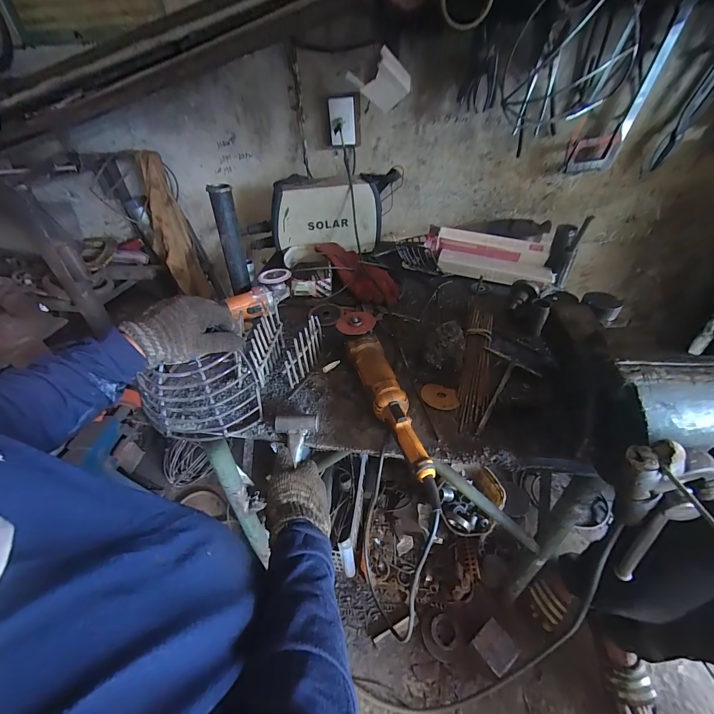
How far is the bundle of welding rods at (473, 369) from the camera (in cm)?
67.1
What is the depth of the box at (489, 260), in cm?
94.4
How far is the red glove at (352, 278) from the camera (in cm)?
96.1
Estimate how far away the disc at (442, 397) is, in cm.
62.5
